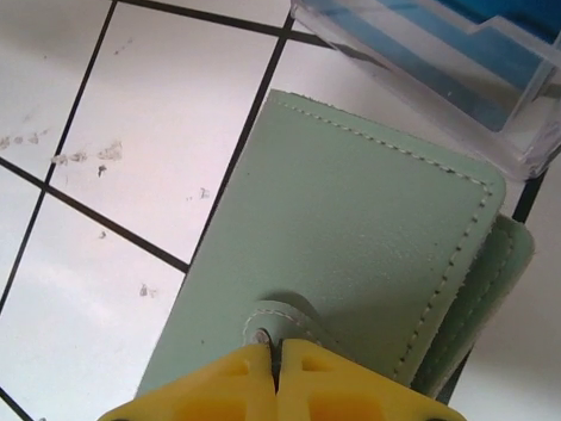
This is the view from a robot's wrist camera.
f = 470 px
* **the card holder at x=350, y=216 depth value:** 9.7 cm.
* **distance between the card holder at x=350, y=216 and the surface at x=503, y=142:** 7.2 cm.
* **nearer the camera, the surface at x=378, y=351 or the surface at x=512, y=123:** The surface at x=378, y=351.
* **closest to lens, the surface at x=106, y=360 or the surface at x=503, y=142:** The surface at x=503, y=142.
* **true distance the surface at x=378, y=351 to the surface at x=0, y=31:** 28.3 cm.
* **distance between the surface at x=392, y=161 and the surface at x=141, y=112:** 14.6 cm.
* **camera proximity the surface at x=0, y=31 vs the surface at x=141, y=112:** The surface at x=141, y=112.
